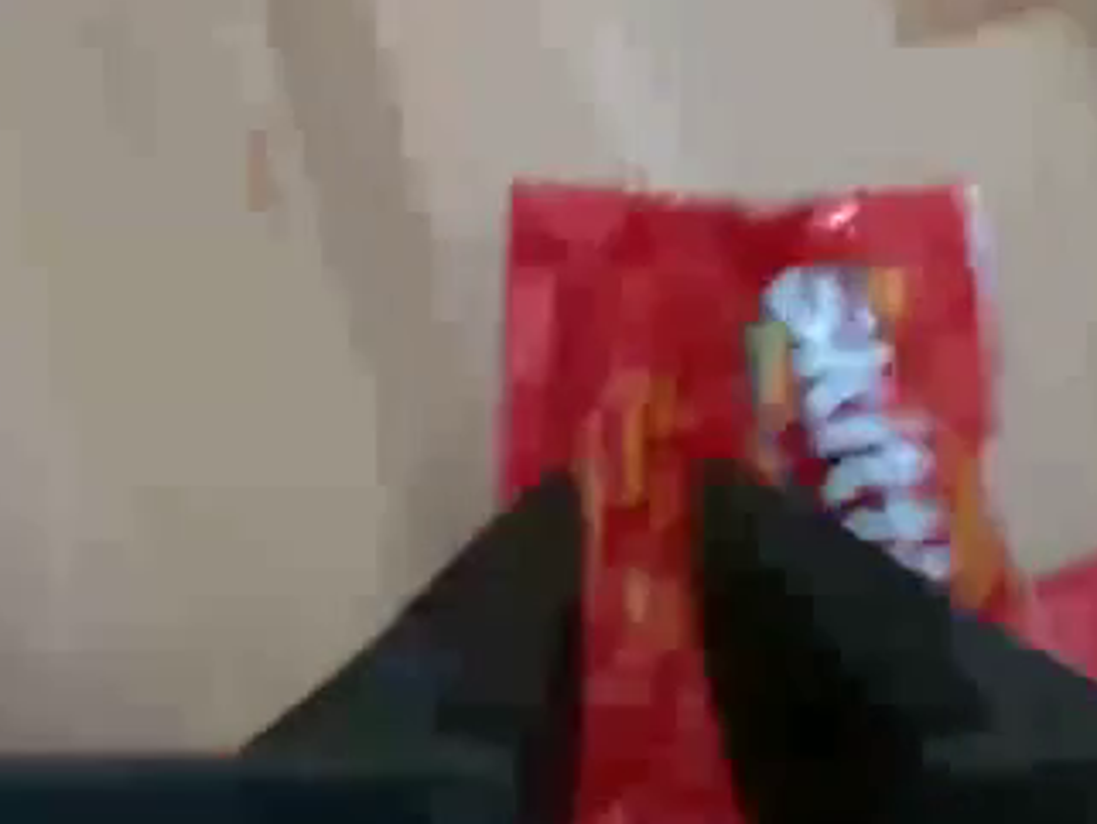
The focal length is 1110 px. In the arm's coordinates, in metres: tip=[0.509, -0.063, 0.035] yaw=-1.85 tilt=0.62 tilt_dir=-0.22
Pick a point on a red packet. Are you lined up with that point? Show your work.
Red packet: at (726, 333)
Where the gripper would land if lowered vertically: (632, 553)
Gap right in the image ≈ 0.012 m
Gap up in the image ≈ 0.027 m
Image right, in the arm's axes = (cos(yaw), sin(yaw)) = (cos(-1.85), sin(-1.85)) = (-0.276, -0.961)
Image up, in the arm's axes = (-sin(yaw), cos(yaw)) = (0.961, -0.276)
Move = gap right × image right + gap up × image up = 0.012 × (-0.276, -0.961) + 0.027 × (0.961, -0.276) = (0.023, -0.019) m
Goal = tip + move = (0.509, -0.063) + (0.023, -0.019) = (0.532, -0.082) m
Distance to move = √(0.023² + (-0.019)²) = 0.030 m
Lined up (within 0.02 m)? 0.030 ≥ 0.02, so no
